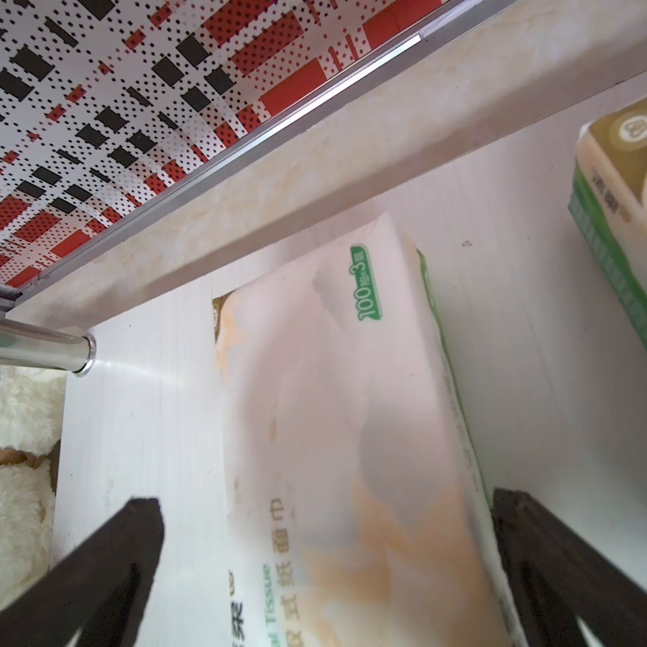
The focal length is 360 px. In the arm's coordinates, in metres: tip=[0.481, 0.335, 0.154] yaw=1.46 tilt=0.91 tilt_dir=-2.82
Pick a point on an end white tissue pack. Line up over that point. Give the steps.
End white tissue pack: at (362, 558)
Where the gripper would land: (342, 520)
Offset right in the picture ≈ 0.006 m
Offset up in the picture ≈ -0.008 m
Picture right, in the arm's axes = (cos(yaw), sin(yaw)) = (cos(1.46), sin(1.46)) = (0.111, 0.994)
Picture up, in the arm's axes = (-sin(yaw), cos(yaw)) = (-0.994, 0.111)
Move = offset right × picture right + offset up × picture up = 0.006 × (0.111, 0.994) + (-0.008) × (-0.994, 0.111) = (0.009, 0.005) m
Target = tip + move = (0.481, 0.335) + (0.009, 0.005) = (0.490, 0.340) m
Length of the move = √(0.009² + 0.005²) = 0.010 m
Lined up before the move (within 0.02 m)? 0.010 < 0.02, so yes
